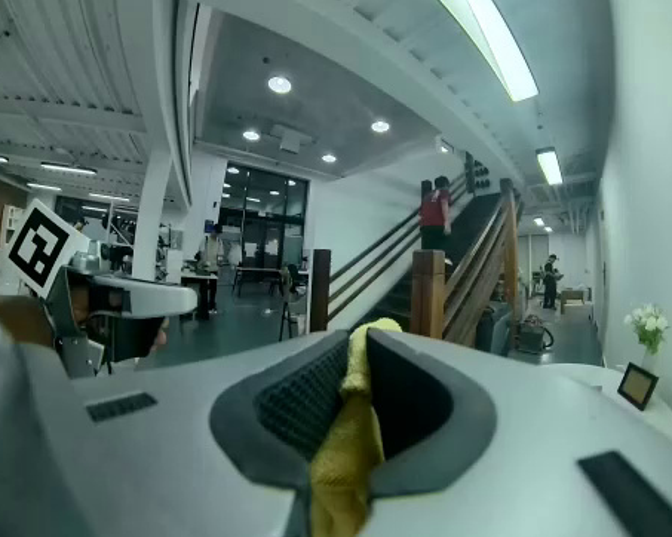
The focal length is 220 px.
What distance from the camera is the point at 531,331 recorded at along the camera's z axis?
7.459ft

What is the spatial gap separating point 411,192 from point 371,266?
1525 mm

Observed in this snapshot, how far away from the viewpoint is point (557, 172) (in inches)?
66.69

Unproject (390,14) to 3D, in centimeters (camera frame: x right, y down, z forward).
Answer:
(27.9, -140.4, 72.7)

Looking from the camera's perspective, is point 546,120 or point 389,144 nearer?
point 546,120

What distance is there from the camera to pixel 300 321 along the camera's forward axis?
9.079 feet

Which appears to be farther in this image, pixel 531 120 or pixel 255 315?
pixel 255 315

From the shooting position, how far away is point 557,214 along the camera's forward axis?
3.510m

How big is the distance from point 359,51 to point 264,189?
21.176 ft

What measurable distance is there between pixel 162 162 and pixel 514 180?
4732mm

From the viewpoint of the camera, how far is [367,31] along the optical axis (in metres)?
0.789

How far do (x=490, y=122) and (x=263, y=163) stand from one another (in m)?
6.820

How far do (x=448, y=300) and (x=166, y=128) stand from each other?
3.071 m

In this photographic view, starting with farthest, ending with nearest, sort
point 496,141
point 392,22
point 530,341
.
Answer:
point 530,341 → point 496,141 → point 392,22

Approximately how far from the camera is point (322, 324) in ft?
8.432

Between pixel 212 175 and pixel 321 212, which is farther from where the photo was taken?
pixel 212 175

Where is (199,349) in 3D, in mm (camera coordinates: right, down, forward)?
(-1691, 1054, 2616)

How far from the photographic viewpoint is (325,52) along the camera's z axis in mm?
879

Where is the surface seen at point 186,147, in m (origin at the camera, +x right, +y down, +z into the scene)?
(-2.302, -1.686, 2.723)

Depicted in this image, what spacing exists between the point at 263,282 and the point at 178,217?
3284 mm

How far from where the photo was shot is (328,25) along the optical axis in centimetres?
70.0

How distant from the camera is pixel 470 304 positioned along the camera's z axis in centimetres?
186.0

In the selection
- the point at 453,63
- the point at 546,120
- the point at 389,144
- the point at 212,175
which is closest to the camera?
the point at 453,63
